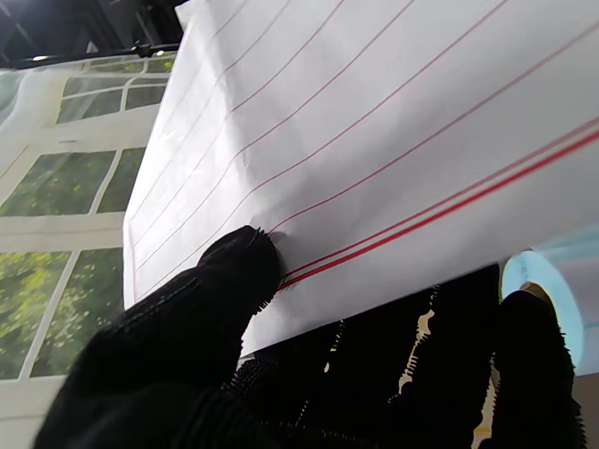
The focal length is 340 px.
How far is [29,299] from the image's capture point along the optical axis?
1.660 feet

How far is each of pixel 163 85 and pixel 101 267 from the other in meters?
0.528

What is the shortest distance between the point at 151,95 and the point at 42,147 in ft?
0.865

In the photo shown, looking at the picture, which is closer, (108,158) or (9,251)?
(9,251)

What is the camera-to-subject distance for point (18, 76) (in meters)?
0.924

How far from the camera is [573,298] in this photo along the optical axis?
0.193 m

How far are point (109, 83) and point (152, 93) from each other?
13.1 centimetres

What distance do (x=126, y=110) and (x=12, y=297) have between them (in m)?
0.481

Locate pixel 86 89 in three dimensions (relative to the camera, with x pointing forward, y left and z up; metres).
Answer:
(0.876, 0.527, 0.334)

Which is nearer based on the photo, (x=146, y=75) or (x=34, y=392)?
(x=34, y=392)

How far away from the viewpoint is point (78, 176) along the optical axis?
675 mm

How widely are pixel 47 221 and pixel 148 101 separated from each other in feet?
1.223

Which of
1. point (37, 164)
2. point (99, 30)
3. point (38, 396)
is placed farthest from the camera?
point (99, 30)

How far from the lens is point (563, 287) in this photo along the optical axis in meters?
0.198

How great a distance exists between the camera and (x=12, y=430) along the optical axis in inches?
15.24

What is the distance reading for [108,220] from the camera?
23.82 inches

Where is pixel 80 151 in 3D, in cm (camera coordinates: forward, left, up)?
(72.5, 45.0, 14.9)

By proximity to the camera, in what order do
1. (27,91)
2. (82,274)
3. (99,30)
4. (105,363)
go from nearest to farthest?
1. (105,363)
2. (82,274)
3. (27,91)
4. (99,30)

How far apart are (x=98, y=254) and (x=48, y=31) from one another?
412.8cm

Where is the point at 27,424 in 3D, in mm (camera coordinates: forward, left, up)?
(392, 315, -232)

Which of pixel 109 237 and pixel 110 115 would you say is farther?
pixel 110 115

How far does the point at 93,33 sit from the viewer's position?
12.592ft

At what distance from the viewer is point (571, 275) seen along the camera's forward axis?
7.87 inches
